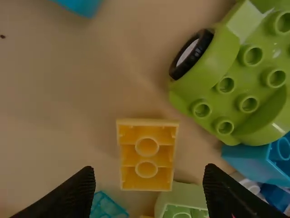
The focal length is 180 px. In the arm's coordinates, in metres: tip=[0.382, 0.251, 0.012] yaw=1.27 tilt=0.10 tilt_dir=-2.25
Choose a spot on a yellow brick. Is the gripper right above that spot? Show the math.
Yellow brick: at (146, 156)
Going straight down, the gripper lands at: (151, 164)
Gap right in the image: about -0.002 m
Gap up in the image: about 0.007 m
Image right, in the arm's axes = (cos(yaw), sin(yaw)) = (cos(1.27), sin(1.27)) = (0.296, 0.955)
Image up, in the arm's axes = (-sin(yaw), cos(yaw)) = (-0.955, 0.296)
Move = gap right * image right + gap up * image up = -0.002 * (0.296, 0.955) + 0.007 * (-0.955, 0.296) = (-0.007, 0.000) m
Target = tip + move = (0.382, 0.251) + (-0.007, 0.000) = (0.375, 0.251) m
Distance to move = sqrt((-0.007)^2 + 0.000^2) = 0.007 m
Lined up (within 0.02 m)? 0.007 < 0.02, so yes
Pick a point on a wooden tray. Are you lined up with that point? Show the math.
Wooden tray: at (59, 91)
Going straight down, the gripper lands at: (151, 164)
Gap right in the image: about -0.059 m
Gap up in the image: about 0.037 m
Image right, in the arm's axes = (cos(yaw), sin(yaw)) = (cos(1.27), sin(1.27)) = (0.296, 0.955)
Image up, in the arm's axes = (-sin(yaw), cos(yaw)) = (-0.955, 0.296)
Move = gap right * image right + gap up * image up = -0.059 * (0.296, 0.955) + 0.037 * (-0.955, 0.296) = (-0.053, -0.045) m
Target = tip + move = (0.382, 0.251) + (-0.053, -0.045) = (0.329, 0.206) m
Distance to move = sqrt((-0.053)^2 + (-0.045)^2) = 0.070 m
Lined up (within 0.02 m)? 0.070 >= 0.02, so no
